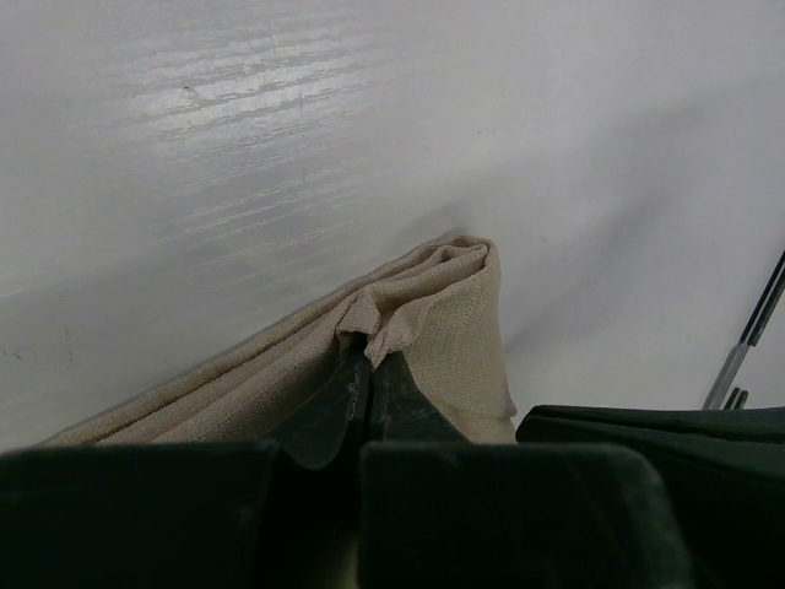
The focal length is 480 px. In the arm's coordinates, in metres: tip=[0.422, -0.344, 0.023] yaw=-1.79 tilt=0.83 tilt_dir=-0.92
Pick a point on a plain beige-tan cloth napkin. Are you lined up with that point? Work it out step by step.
Plain beige-tan cloth napkin: at (429, 306)
Going straight down, the gripper lands at: (363, 345)
Offset right in the image ≈ 0.012 m
Offset up in the image ≈ 0.015 m
Image right, in the arm's axes = (cos(yaw), sin(yaw)) = (cos(-1.79), sin(-1.79)) = (-0.217, -0.976)
Image up, in the arm's axes = (-sin(yaw), cos(yaw)) = (0.976, -0.217)
Move = offset right × image right + offset up × image up = 0.012 × (-0.217, -0.976) + 0.015 × (0.976, -0.217) = (0.012, -0.015) m
Target = tip + move = (0.422, -0.344) + (0.012, -0.015) = (0.434, -0.359) m
Distance to move = √(0.012² + (-0.015)²) = 0.019 m
Lined up (within 0.02 m)? 0.019 < 0.02, so yes
